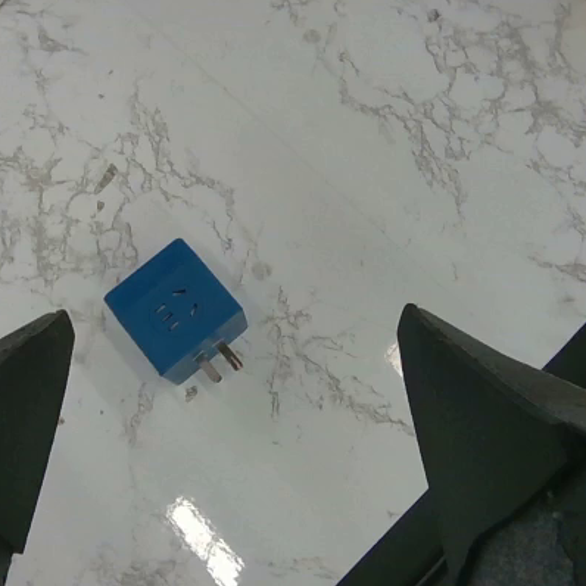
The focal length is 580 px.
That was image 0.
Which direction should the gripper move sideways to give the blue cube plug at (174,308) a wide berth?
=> Right.
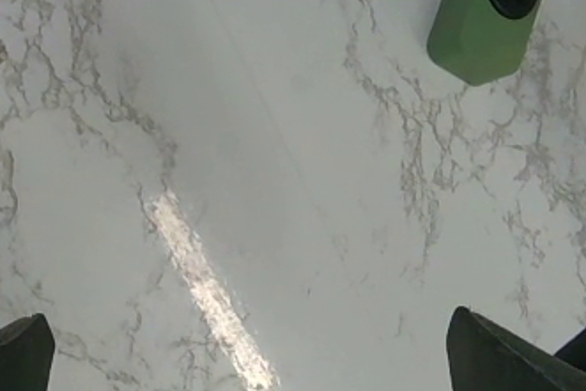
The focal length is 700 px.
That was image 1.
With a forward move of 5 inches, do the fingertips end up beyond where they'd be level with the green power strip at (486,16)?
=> No.
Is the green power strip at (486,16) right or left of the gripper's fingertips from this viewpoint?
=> Right.
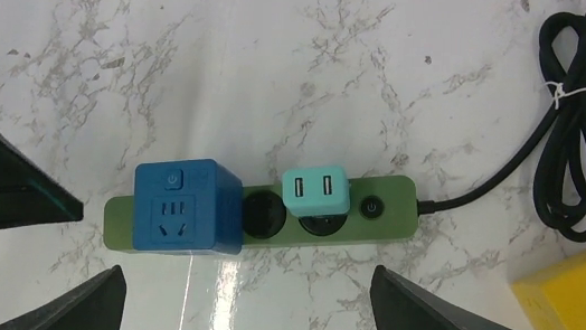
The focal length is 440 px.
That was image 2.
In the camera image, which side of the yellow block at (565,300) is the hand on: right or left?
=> Left.
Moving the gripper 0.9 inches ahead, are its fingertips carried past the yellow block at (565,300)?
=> No.
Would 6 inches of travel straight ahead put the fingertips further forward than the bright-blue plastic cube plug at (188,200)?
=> Yes.
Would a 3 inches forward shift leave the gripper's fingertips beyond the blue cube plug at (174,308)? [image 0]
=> No.
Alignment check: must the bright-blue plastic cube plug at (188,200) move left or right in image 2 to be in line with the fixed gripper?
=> Right.
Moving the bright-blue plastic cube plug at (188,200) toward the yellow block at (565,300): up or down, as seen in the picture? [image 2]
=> Down.
